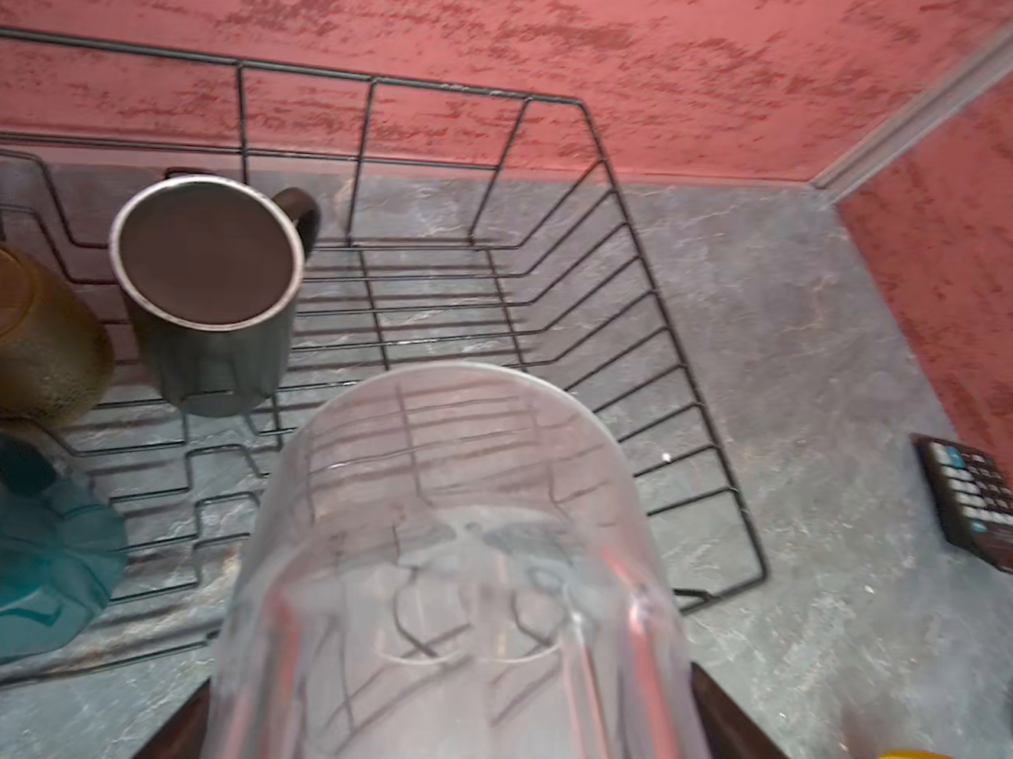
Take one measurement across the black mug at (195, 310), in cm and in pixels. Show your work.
Physical size: about 11.3 cm
Endpoints: (175, 405), (225, 177)
Apparent size = sqrt((225 - 175)^2 + (405 - 177)^2) = 233 px
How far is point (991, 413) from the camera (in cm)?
63.9
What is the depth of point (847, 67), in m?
0.543
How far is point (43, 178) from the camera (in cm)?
34.6
